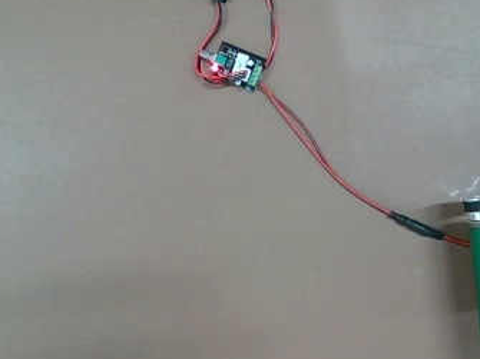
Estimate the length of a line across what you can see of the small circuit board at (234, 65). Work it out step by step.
Real size ≈ 5.0 cm
Endpoints: (213, 56), (260, 76)
Apparent size = √((260 - 213)² + (76 - 56)²) = 51 px
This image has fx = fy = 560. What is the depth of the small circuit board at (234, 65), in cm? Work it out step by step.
Distance = focal length · real size / apparent size = 560 · 5.0 / 51 = 54.9 cm
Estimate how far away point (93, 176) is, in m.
0.581
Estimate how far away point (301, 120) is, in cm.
56.5
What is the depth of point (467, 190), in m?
0.568
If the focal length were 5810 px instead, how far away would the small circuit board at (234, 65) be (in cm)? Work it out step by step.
Distance = focal length · real size / apparent size = 5810 · 5.0 / 51 = 569.6 cm
